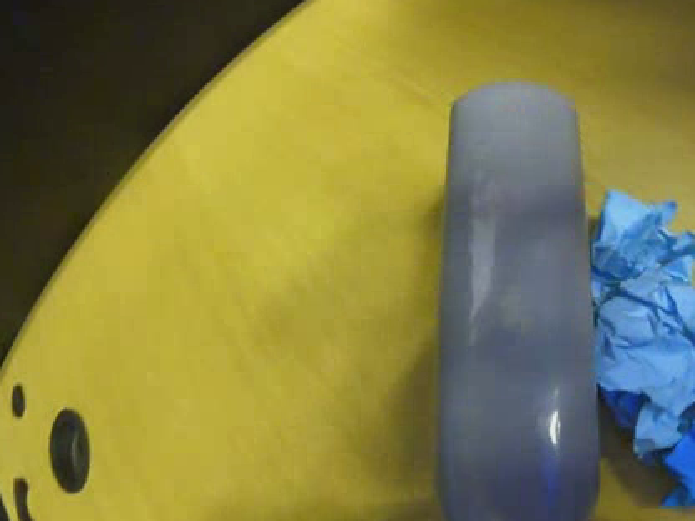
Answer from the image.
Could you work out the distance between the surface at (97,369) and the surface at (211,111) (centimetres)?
15.9

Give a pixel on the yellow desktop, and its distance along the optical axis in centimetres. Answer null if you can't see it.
(256,313), 20.1 centimetres

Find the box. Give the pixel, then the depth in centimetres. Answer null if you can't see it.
null

